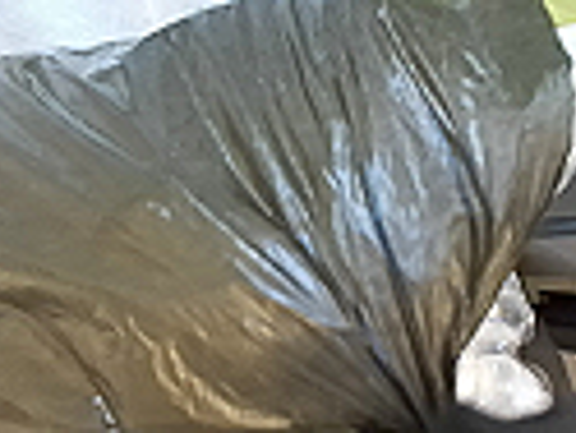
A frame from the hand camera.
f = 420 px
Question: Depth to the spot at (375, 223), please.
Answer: Approximately 12.1 cm.

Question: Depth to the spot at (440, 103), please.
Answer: Approximately 12.8 cm.

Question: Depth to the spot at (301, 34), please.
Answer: Approximately 14.2 cm.

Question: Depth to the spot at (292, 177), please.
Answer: Approximately 12.8 cm.

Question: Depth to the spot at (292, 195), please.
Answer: Approximately 12.6 cm.

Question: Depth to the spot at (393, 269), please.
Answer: Approximately 11.9 cm.

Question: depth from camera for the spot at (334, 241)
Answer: Roughly 12.1 cm.

